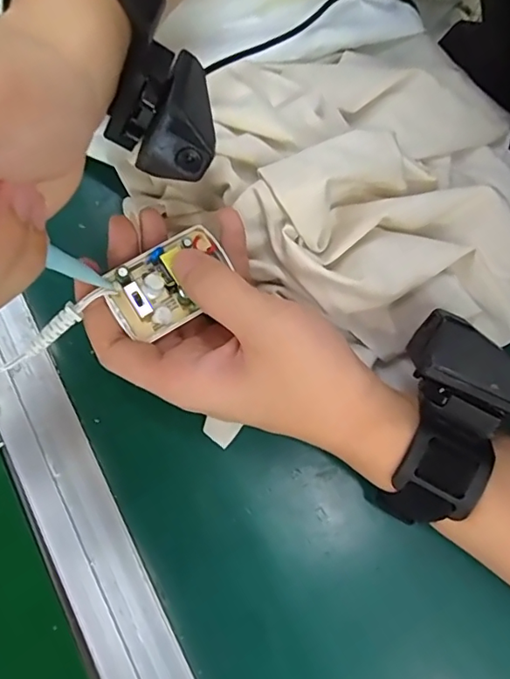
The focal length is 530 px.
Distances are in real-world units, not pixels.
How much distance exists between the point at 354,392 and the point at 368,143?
0.122 meters

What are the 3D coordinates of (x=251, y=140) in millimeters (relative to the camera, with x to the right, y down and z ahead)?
(-2, -107, 286)

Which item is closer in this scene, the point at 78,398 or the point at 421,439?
the point at 421,439

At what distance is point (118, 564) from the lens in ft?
0.898

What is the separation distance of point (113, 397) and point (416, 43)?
294mm

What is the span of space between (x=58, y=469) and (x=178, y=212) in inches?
6.04

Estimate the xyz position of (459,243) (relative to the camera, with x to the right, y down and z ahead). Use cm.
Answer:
(10.3, -4.9, 26.8)

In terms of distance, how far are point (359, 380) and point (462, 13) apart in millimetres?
797

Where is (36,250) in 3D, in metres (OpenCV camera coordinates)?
(-0.065, -0.027, 0.159)

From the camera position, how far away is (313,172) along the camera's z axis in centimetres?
25.4

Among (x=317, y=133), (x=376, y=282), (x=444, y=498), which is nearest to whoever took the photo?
(x=444, y=498)

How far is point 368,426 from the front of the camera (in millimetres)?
229

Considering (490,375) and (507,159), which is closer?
(490,375)

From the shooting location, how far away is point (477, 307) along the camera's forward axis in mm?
273

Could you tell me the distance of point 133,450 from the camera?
0.288 metres

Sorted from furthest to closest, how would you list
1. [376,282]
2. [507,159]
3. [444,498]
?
1. [507,159]
2. [376,282]
3. [444,498]

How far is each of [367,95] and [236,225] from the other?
0.374ft

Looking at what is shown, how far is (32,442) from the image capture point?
28.8cm

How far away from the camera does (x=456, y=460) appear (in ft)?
0.736

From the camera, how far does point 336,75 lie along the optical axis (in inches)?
12.08

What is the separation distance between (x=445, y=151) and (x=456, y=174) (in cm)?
1.4

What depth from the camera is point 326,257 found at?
270 millimetres

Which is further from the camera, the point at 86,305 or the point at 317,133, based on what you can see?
the point at 317,133
